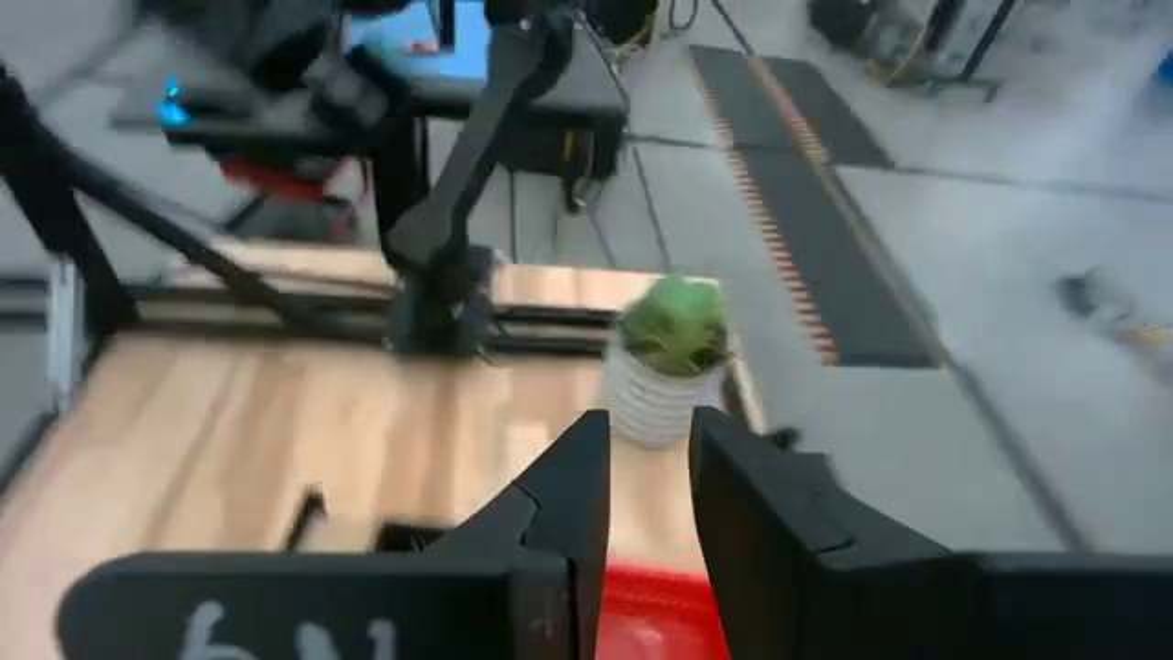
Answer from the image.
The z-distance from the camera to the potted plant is 61 cm.
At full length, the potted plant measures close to 20 cm.
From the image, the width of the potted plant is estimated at 12 cm.
